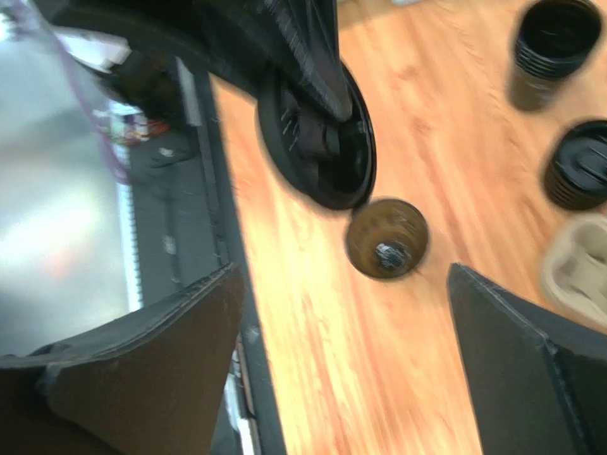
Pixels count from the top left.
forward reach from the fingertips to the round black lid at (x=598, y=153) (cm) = 26.8
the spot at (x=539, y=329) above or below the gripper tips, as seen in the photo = below
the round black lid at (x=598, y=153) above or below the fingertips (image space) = above
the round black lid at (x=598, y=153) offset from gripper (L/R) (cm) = right 27.9
